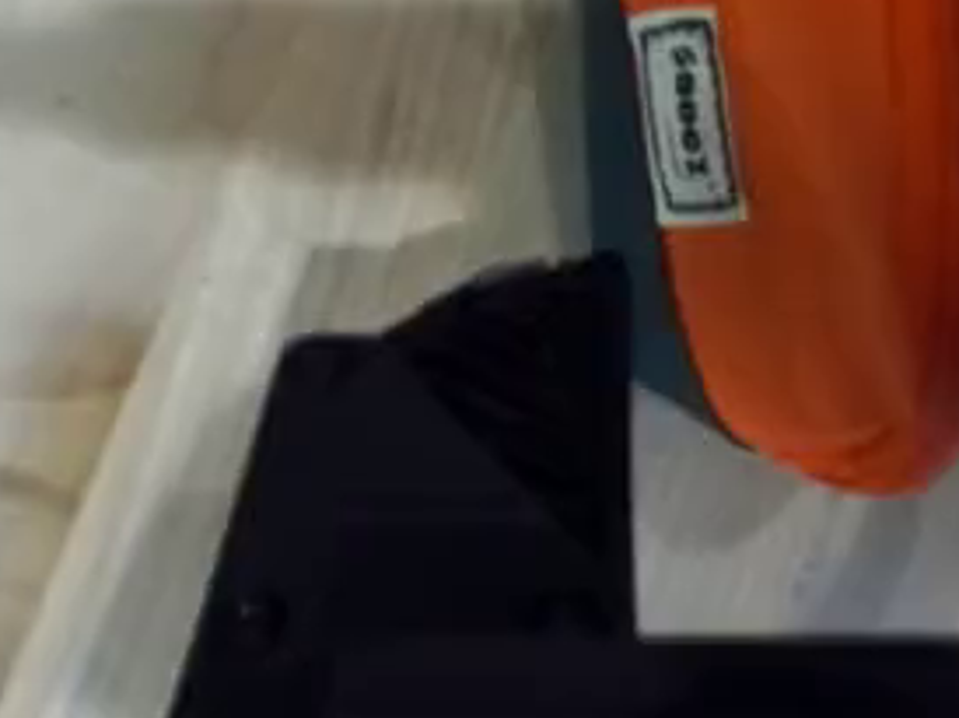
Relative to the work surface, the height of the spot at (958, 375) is 0.08 m.
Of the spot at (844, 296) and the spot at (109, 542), the spot at (844, 296) is higher.
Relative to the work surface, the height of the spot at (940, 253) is 0.08 m.
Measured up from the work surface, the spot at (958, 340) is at 0.08 m.
